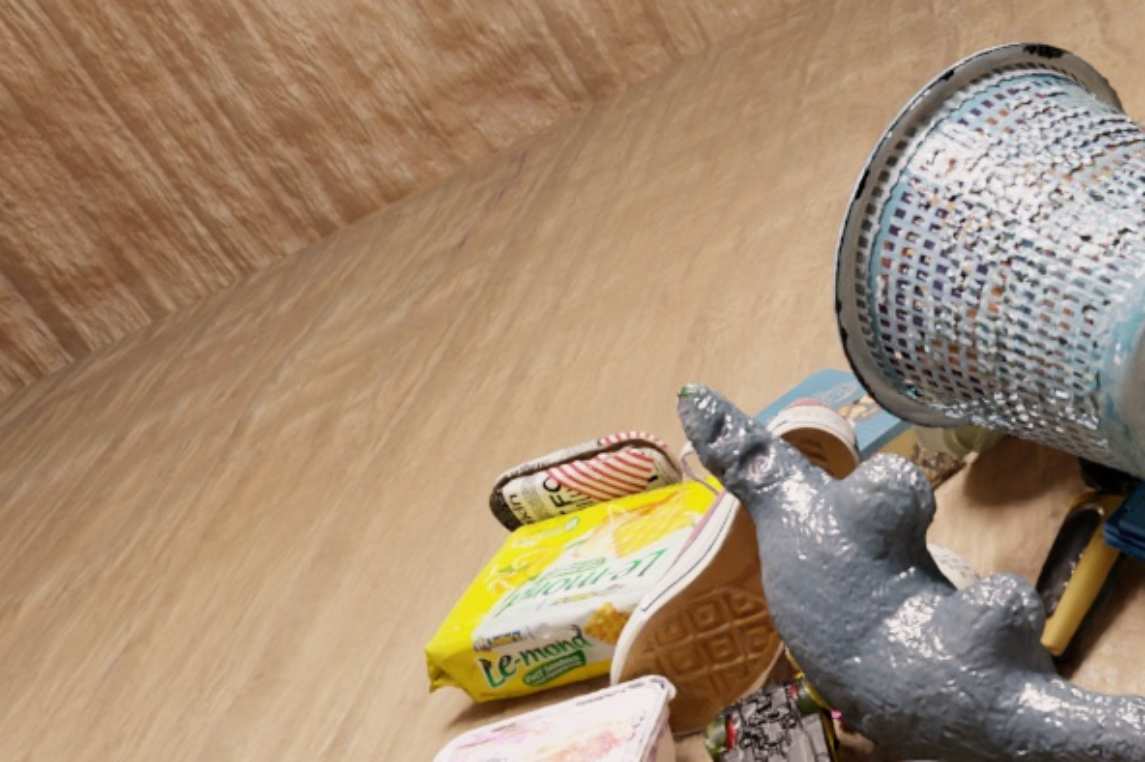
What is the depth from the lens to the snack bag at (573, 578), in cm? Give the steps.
Edges: (431, 688), (720, 487)
Physical size across the view ≈ 24.8 cm
Apparent size = √((720 − 431)² + (688 − 487)²) = 352 px
Focal length ≈ 1770 px
Depth = focal length × physical size / apparent size = 1770 × 24.8 / 352 = 124.7 cm
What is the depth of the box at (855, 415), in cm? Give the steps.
Edges: (775, 399), (962, 466)
Physical size across the view ≈ 14.4 cm
Apparent size = √((962 − 775)² + (466 − 399)²) = 199 px
Depth = focal length × physical size / apparent size = 1770 × 14.4 / 199 = 128.1 cm
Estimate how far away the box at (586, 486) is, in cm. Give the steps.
Edges: (489, 508), (675, 455)
Physical size across the view ≈ 14.5 cm
Apparent size = √((675 − 489)² + (508 − 455)²) = 193 px
Depth = focal length × physical size / apparent size = 1770 × 14.5 / 193 = 133.0 cm
